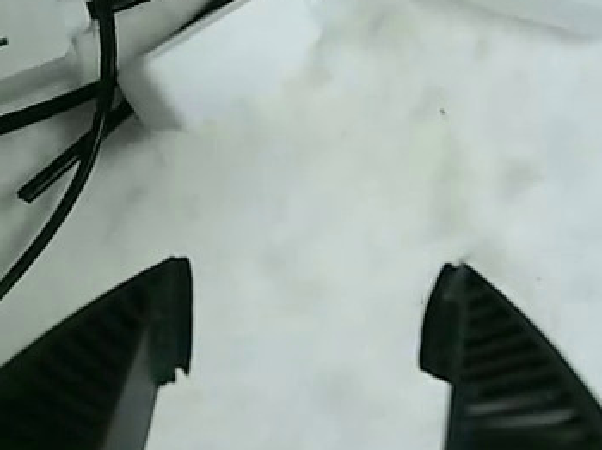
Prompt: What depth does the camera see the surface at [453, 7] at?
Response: 8.9 in.

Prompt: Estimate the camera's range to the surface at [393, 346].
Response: 8.2 in.

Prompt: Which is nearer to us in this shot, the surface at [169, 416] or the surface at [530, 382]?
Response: The surface at [530, 382].

